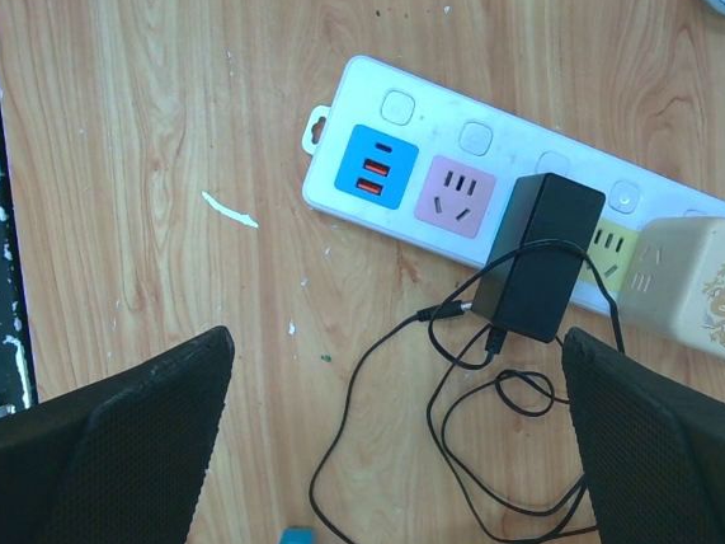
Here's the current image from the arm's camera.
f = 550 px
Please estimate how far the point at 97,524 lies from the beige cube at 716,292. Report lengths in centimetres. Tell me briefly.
It comes to 22.8 centimetres.
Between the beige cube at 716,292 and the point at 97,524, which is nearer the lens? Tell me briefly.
I'd say the point at 97,524.
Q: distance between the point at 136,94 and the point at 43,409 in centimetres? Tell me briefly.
They're about 24.3 centimetres apart.
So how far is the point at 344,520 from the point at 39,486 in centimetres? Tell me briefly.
Around 26.3 centimetres.
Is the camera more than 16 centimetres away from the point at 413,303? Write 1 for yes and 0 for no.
1
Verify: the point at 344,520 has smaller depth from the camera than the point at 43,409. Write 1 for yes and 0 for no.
0
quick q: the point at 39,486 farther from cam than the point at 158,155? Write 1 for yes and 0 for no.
0
